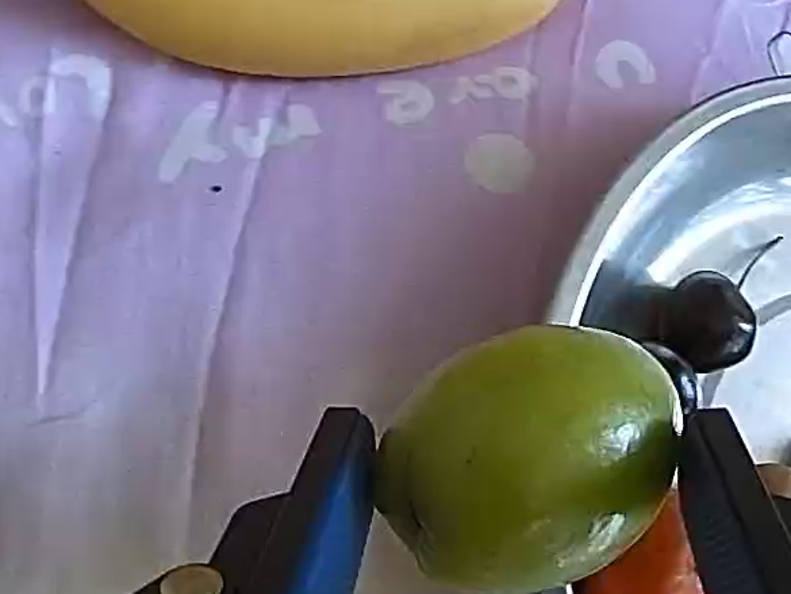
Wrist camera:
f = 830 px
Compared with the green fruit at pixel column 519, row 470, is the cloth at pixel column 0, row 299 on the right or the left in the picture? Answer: Left
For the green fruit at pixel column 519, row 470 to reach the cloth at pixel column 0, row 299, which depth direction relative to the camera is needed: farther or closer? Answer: Farther
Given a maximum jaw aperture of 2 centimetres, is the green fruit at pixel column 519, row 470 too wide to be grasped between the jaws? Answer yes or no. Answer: Yes
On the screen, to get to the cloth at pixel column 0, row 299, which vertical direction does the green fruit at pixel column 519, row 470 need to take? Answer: Up
